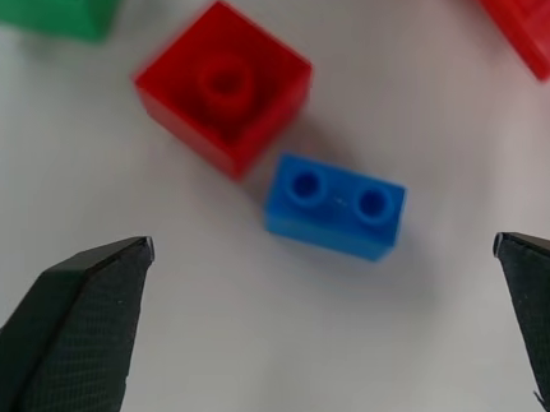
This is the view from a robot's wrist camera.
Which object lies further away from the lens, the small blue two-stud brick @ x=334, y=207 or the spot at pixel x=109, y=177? the spot at pixel x=109, y=177
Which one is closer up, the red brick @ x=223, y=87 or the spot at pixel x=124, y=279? the spot at pixel x=124, y=279
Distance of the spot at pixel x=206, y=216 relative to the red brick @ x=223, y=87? 3.6 centimetres
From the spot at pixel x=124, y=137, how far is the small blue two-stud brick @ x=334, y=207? 6.7 centimetres
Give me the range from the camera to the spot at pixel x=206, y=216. 14.3 centimetres
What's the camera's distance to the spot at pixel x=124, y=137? 15.0 centimetres
